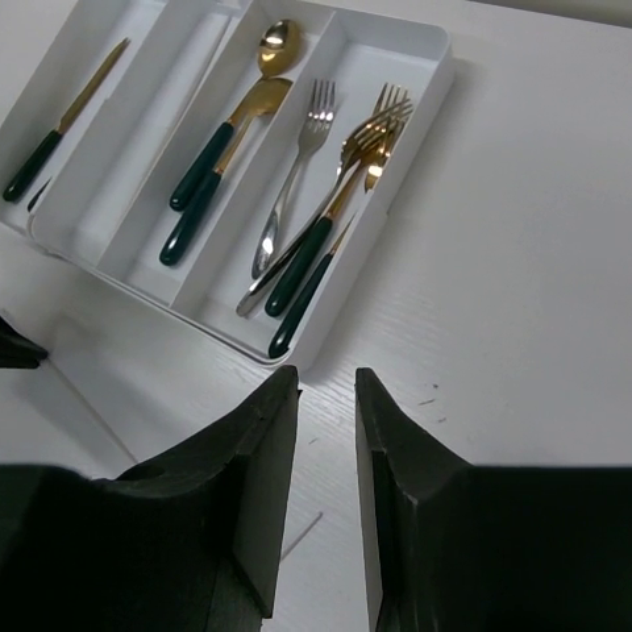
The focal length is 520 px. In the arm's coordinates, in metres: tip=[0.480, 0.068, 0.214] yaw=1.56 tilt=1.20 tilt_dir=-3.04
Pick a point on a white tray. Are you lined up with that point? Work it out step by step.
White tray: pixel (103, 216)
Spot straight below the gripper: (424, 433)
Offset right in the picture ≈ -0.269 m
Offset up in the picture ≈ 0.188 m
Picture right, in the arm's axes = (cos(yaw), sin(yaw)) = (cos(1.56), sin(1.56)) = (0.011, 1.000)
Picture up, in the arm's axes = (-sin(yaw), cos(yaw)) = (-1.000, 0.011)
Move = offset right × picture right + offset up × picture up = -0.269 × (0.011, 1.000) + 0.188 × (-1.000, 0.011) = (-0.191, -0.267) m
Goal = tip + move = (0.480, 0.068) + (-0.191, -0.267) = (0.289, -0.199) m
Length of the move = √((-0.191)² + (-0.267)²) = 0.328 m
Lined up (within 0.02 m)? 0.328 ≥ 0.02, so no
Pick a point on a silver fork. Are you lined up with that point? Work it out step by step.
Silver fork: pixel (323, 99)
Spot straight below the gripper: (424, 433)
Offset right in the picture ≈ -0.064 m
Offset up in the picture ≈ 0.254 m
Picture right, in the arm's axes = (cos(yaw), sin(yaw)) = (cos(1.56), sin(1.56)) = (0.011, 1.000)
Picture up, in the arm's axes = (-sin(yaw), cos(yaw)) = (-1.000, 0.011)
Move = offset right × picture right + offset up × picture up = -0.064 × (0.011, 1.000) + 0.254 × (-1.000, 0.011) = (-0.255, -0.061) m
Goal = tip + move = (0.480, 0.068) + (-0.255, -0.061) = (0.225, 0.007) m
Length of the move = √((-0.255)² + (-0.061)²) = 0.262 m
Lined up (within 0.02 m)? 0.262 ≥ 0.02, so no
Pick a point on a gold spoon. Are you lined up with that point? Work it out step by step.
Gold spoon: pixel (278, 49)
Spot straight below the gripper: (424, 433)
Offset right in the picture ≈ -0.100 m
Offset up in the picture ≈ 0.306 m
Picture right, in the arm's axes = (cos(yaw), sin(yaw)) = (cos(1.56), sin(1.56)) = (0.011, 1.000)
Picture up, in the arm's axes = (-sin(yaw), cos(yaw)) = (-1.000, 0.011)
Move = offset right × picture right + offset up × picture up = -0.100 × (0.011, 1.000) + 0.306 × (-1.000, 0.011) = (-0.307, -0.097) m
Goal = tip + move = (0.480, 0.068) + (-0.307, -0.097) = (0.173, -0.029) m
Length of the move = √((-0.307)² + (-0.097)²) = 0.322 m
Lined up (within 0.02 m)? 0.322 ≥ 0.02, so no
